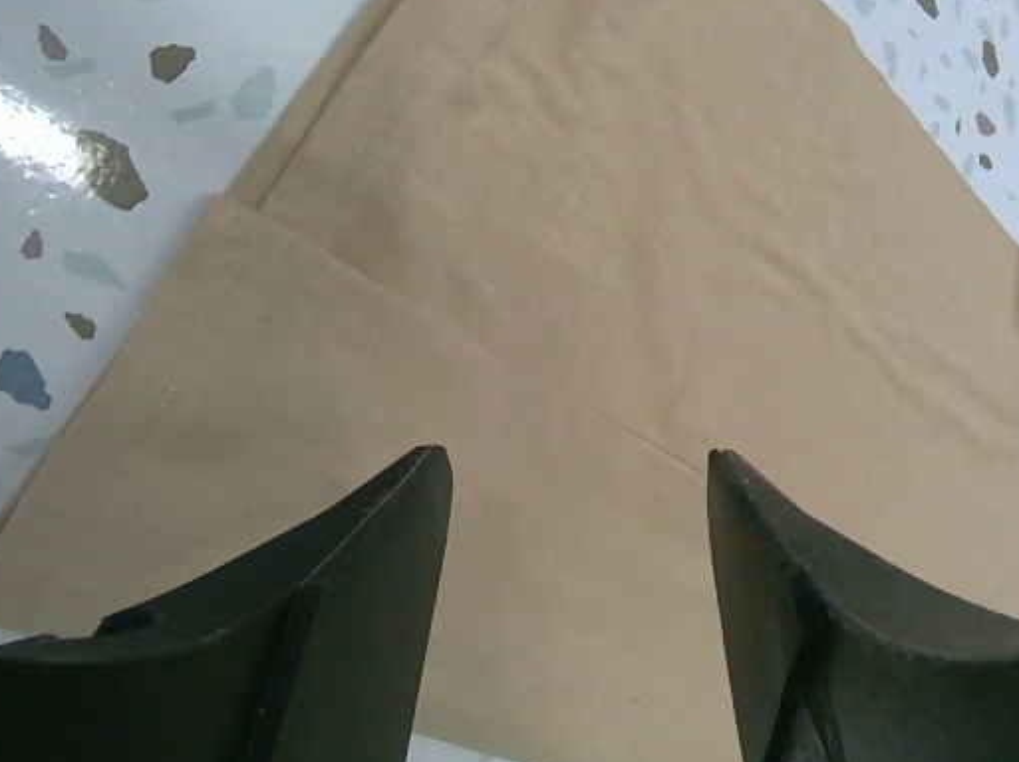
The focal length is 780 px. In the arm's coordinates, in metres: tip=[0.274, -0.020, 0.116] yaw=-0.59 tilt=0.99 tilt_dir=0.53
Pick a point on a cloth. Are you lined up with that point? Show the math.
Cloth: at (626, 209)
Where the gripper would land if lowered straight down: (390, 413)
Error right in the picture ≈ 0.088 m
Error up in the picture ≈ 0.072 m
Picture right, in the arm's axes = (cos(yaw), sin(yaw)) = (cos(-0.59), sin(-0.59)) = (0.831, -0.556)
Picture up, in the arm's axes = (-sin(yaw), cos(yaw)) = (0.556, 0.831)
Move = error right × picture right + error up × picture up = 0.088 × (0.831, -0.556) + 0.072 × (0.556, 0.831) = (0.113, 0.011) m
Target = tip + move = (0.274, -0.020) + (0.113, 0.011) = (0.387, -0.009) m
Length of the move = √(0.113² + 0.011²) = 0.114 m
Lined up (within 0.02 m)? 0.114 ≥ 0.02, so no
